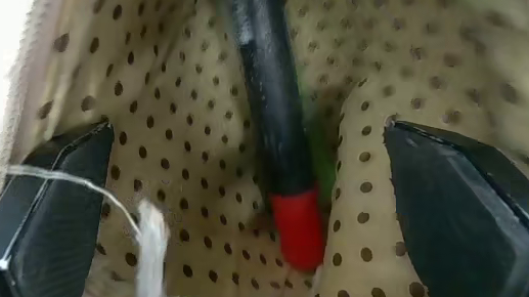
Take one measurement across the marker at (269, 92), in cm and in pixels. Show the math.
Real size ≈ 1.9 cm
Opposite edges: (249, 97), (298, 87)
Apparent size = √((298 - 249)² + (97 - 87)²) = 50 px
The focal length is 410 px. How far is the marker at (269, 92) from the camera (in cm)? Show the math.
Distance = focal length × real size / apparent size = 410 × 1.9 / 50 = 15.6 cm
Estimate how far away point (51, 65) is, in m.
0.075
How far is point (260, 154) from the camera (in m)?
0.153
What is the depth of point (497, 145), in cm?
8.7
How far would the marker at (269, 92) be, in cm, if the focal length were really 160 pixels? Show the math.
Distance = focal length × real size / apparent size = 160 × 1.9 / 50 = 6.1 cm
